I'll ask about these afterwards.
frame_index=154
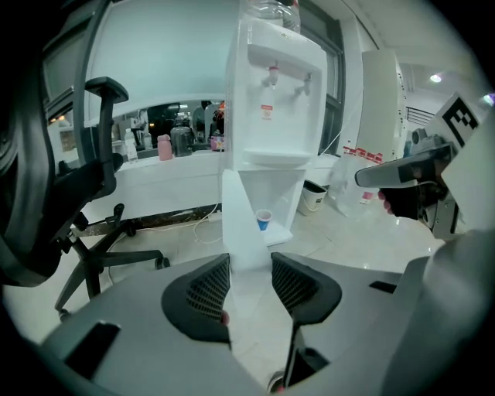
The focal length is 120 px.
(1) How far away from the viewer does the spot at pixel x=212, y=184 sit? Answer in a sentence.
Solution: In this image, the depth of the spot at pixel x=212, y=184 is roughly 24.9 inches.
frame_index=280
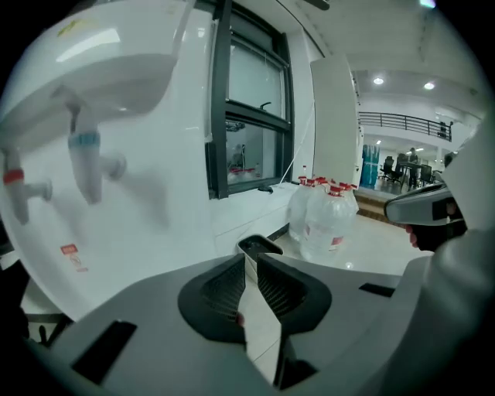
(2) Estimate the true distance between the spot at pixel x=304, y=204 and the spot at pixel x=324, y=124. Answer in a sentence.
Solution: The spot at pixel x=324, y=124 lies at a distance from the spot at pixel x=304, y=204 of about 33.7 inches.
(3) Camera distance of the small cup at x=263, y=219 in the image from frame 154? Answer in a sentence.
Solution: The range from the camera to the small cup at x=263, y=219 in the image from frame 154 is 20.0 inches.
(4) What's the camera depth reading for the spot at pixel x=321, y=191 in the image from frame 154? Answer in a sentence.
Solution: Seen from the camera, the spot at pixel x=321, y=191 in the image from frame 154 lies at a depth of 30.1 inches.
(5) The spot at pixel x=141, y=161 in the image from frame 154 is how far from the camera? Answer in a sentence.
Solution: Along the camera's viewing axis, the spot at pixel x=141, y=161 in the image from frame 154 is 21.9 inches out.
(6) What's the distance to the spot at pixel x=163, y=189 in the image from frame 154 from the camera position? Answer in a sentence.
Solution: From where the picture was taken, the spot at pixel x=163, y=189 in the image from frame 154 is about 21.1 inches away.
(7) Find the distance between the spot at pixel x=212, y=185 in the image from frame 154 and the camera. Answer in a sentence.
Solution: The spot at pixel x=212, y=185 in the image from frame 154 appears at a camera distance of 25.0 inches.
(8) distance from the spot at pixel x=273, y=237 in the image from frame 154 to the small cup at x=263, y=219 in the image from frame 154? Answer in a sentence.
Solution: The vector from the spot at pixel x=273, y=237 in the image from frame 154 to the small cup at x=263, y=219 in the image from frame 154 has a length of 4.2 inches.
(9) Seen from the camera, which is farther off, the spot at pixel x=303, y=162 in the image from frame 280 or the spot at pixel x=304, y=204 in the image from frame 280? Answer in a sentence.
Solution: Of the spot at pixel x=303, y=162 in the image from frame 280 and the spot at pixel x=304, y=204 in the image from frame 280, the one farther from the camera is the spot at pixel x=303, y=162 in the image from frame 280.
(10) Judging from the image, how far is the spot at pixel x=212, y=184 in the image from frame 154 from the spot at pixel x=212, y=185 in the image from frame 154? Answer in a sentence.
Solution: Taking depth into account, the spot at pixel x=212, y=184 in the image from frame 154 and the spot at pixel x=212, y=185 in the image from frame 154 are 0.2 inches apart.
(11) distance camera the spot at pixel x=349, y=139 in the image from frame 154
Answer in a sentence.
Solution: The distance between the lens and the spot at pixel x=349, y=139 in the image from frame 154 is 41.2 inches.
